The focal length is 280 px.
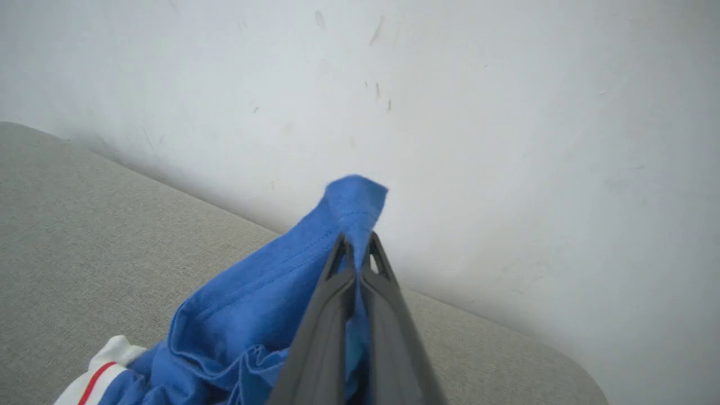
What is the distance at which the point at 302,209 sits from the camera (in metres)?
0.472

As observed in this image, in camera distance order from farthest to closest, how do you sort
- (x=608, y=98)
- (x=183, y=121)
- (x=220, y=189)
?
(x=220, y=189) > (x=183, y=121) > (x=608, y=98)

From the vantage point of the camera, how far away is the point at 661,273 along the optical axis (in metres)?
0.324

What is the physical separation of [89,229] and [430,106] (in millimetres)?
431

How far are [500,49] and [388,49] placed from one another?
0.347 feet

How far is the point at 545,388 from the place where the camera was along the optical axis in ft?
1.062

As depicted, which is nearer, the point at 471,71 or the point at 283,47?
the point at 471,71

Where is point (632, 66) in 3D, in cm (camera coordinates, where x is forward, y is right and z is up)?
(22.6, 23.8, 11.6)

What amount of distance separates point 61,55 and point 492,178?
69.7 centimetres

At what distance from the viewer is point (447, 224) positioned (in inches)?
15.35

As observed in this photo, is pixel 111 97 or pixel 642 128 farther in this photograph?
pixel 111 97

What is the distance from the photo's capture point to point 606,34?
221 mm

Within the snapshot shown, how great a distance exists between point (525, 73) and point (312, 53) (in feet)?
0.721

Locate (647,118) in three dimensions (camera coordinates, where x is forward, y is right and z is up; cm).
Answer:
(24.3, 26.8, 7.6)

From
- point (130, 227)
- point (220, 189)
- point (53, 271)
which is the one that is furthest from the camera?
point (220, 189)

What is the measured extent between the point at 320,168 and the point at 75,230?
0.309 m

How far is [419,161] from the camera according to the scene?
34.7 centimetres

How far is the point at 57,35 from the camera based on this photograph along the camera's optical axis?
0.415 metres

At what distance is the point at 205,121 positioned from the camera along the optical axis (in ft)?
1.398

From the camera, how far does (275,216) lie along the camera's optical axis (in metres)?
0.508

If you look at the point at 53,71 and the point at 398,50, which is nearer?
the point at 398,50

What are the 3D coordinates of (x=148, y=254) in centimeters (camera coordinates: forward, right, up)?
(32.7, -24.7, -6.3)

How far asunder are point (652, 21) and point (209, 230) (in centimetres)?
50.8
